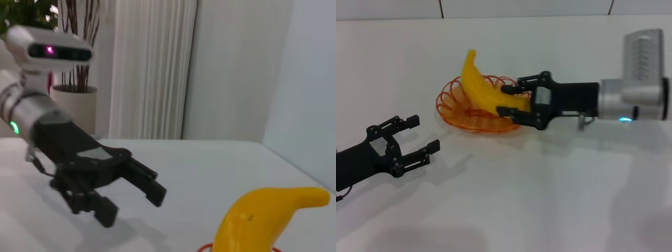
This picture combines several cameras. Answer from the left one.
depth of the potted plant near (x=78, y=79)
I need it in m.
It's 2.049 m away.
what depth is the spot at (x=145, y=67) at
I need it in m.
Depth: 1.675 m.
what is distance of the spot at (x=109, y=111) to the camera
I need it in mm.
The depth is 1710 mm.
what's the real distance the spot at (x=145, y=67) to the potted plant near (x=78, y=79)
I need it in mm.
Around 589 mm.
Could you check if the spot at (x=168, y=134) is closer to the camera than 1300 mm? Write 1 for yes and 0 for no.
0
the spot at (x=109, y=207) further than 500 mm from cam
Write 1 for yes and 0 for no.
0
